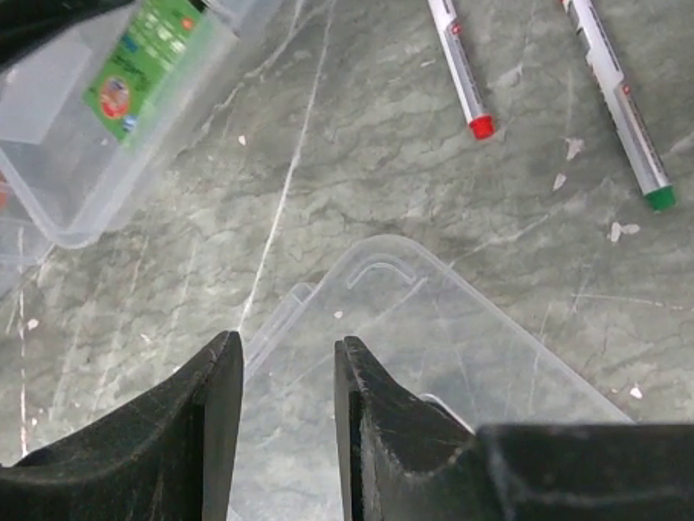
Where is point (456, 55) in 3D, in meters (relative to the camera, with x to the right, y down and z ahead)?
(0.049, -0.093, 0.279)

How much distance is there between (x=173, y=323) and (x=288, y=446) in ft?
0.306

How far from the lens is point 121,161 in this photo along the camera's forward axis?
0.212 m

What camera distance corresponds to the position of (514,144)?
27.7cm

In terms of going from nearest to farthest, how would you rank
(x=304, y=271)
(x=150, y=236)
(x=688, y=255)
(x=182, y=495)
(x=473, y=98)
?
(x=182, y=495) < (x=688, y=255) < (x=473, y=98) < (x=304, y=271) < (x=150, y=236)

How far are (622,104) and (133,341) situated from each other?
0.893 feet

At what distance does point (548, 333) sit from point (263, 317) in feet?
0.453

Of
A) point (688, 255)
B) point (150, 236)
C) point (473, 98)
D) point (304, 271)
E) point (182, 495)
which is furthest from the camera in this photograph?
point (150, 236)

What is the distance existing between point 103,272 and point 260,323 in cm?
10.8

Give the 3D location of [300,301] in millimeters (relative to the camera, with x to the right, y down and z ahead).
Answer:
(-24, 21, 304)

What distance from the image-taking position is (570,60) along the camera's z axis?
27.2 centimetres

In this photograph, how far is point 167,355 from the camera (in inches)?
12.88

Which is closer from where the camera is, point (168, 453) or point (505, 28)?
point (168, 453)

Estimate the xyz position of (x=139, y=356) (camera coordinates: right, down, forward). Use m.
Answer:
(-0.118, 0.055, 0.333)

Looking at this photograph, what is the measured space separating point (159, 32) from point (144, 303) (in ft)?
0.567

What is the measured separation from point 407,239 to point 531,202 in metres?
0.058

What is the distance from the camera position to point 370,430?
3.45 inches

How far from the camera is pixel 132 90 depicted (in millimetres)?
211

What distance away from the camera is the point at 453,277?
28.1cm

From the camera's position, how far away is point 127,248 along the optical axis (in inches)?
13.43

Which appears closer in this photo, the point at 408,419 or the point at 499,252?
the point at 408,419

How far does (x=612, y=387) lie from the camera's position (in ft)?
0.841

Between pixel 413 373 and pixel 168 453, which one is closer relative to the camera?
pixel 168 453
